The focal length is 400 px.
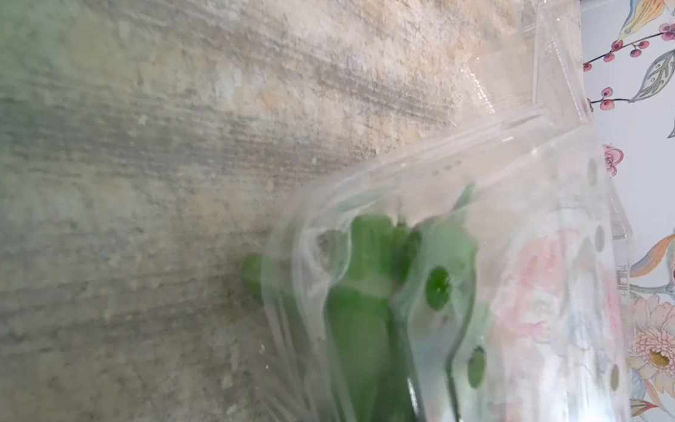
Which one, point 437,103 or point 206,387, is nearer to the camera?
point 206,387

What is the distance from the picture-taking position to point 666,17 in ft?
2.021

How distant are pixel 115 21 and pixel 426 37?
18.3 cm

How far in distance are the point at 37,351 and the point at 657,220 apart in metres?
0.750

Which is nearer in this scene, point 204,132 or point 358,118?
point 204,132

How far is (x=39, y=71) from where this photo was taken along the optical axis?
0.092m

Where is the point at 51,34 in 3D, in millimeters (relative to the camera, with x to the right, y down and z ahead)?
(-69, -40, 94)

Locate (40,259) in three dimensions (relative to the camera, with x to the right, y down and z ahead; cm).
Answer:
(-6.9, 1.1, 9.0)

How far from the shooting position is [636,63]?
63.7cm

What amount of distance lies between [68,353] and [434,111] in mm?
213

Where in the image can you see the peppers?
(361,316)

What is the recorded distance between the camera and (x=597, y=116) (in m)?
0.666

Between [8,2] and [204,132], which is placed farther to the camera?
[204,132]

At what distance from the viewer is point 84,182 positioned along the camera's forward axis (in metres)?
0.098

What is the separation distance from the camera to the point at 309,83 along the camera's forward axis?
6.39 inches

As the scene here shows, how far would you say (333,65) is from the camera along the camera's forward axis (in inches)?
6.86

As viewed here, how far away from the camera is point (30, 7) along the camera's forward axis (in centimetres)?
9.1

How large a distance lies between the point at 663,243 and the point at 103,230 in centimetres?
73.6
